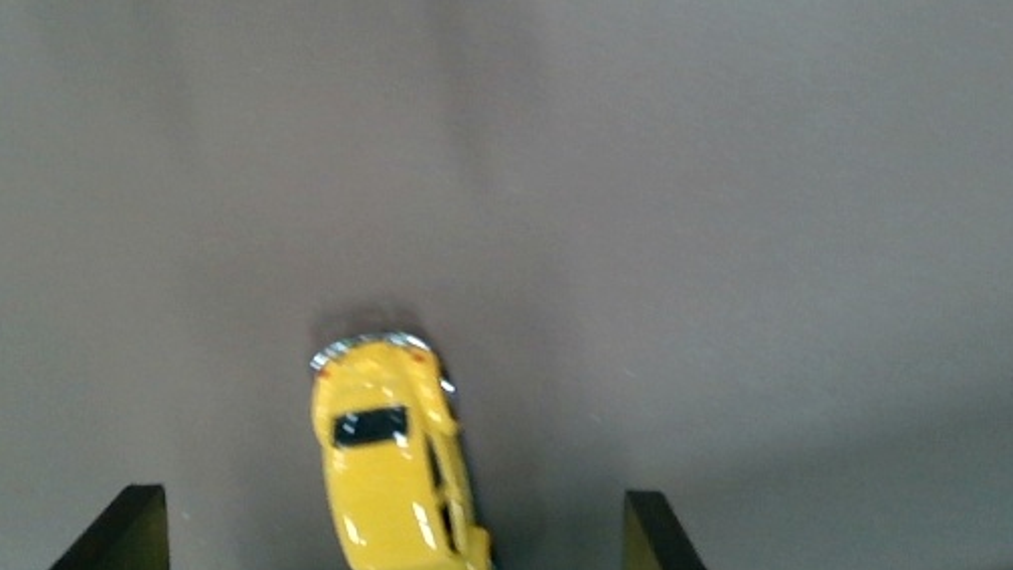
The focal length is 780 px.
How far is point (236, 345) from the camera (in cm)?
27.8
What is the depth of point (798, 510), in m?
0.260
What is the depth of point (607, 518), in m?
0.271
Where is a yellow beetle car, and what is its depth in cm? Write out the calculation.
Position in the image: (399, 482)
Opposite edges: (330, 503), (466, 469)
Apparent size = √((466 − 330)² + (503 − 469)²) = 140 px
True size ≈ 4.7 cm
Depth = focal length × true size ÷ apparent size = 780 × 4.7 ÷ 140 = 26.2 cm
